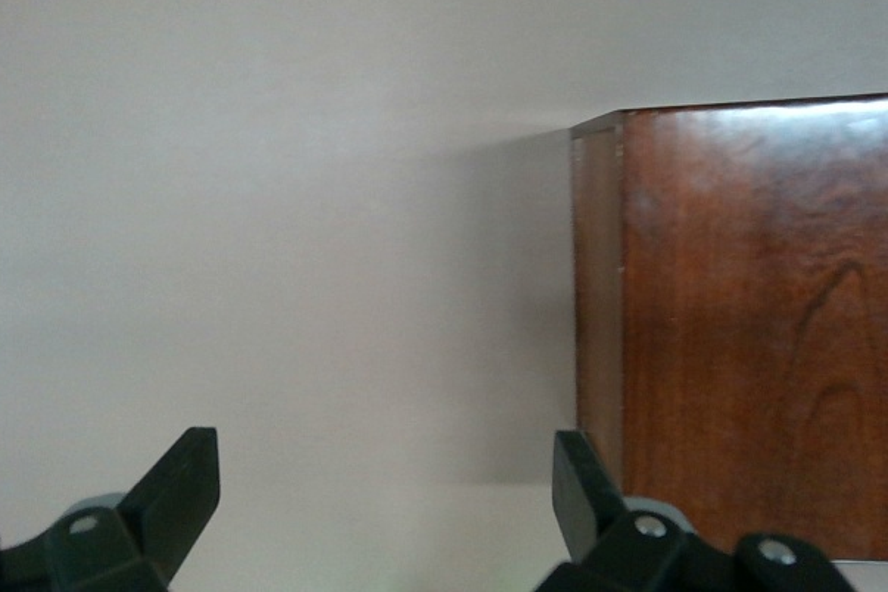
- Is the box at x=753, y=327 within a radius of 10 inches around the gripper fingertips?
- Nope.
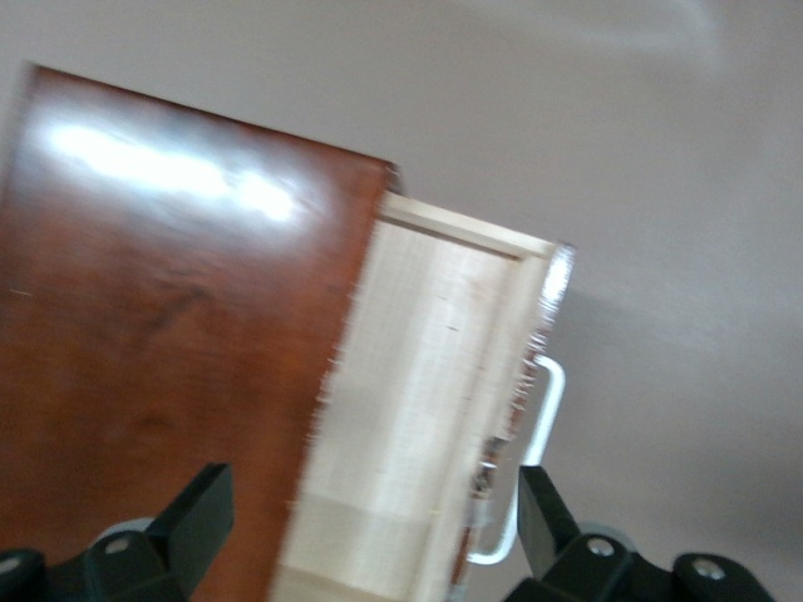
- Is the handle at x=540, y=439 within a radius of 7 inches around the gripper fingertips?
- Nope.
